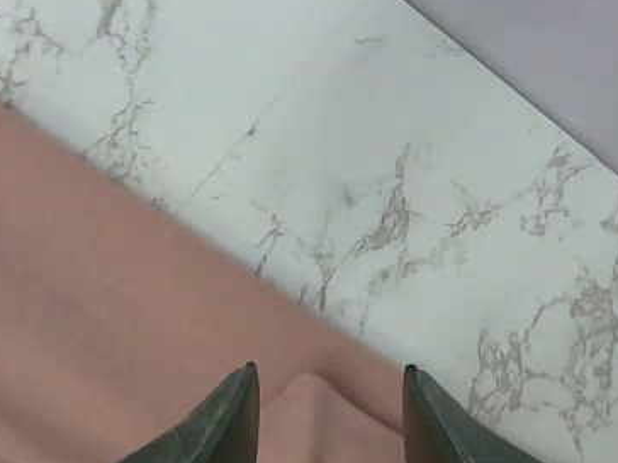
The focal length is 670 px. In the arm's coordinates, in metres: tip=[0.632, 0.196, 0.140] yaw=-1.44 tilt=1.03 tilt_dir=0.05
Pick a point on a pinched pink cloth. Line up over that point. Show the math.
Pinched pink cloth: pixel (4, 316)
Where the gripper would land: (291, 391)
Error right in the image ~ -0.111 m
Error up in the image ~ 0.029 m
Image right, in the arm's axes = (cos(yaw), sin(yaw)) = (cos(-1.44), sin(-1.44)) = (0.130, -0.991)
Image up, in the arm's axes = (-sin(yaw), cos(yaw)) = (0.991, 0.130)
Move = error right * image right + error up * image up = -0.111 * (0.130, -0.991) + 0.029 * (0.991, 0.130) = (0.014, 0.114) m
Goal = tip + move = (0.632, 0.196) + (0.014, 0.114) = (0.646, 0.310) m
Length of the move = sqrt(0.014**2 + 0.114**2) = 0.115 m
Already lined up (within 0.02 m)? 0.115 >= 0.02, so no
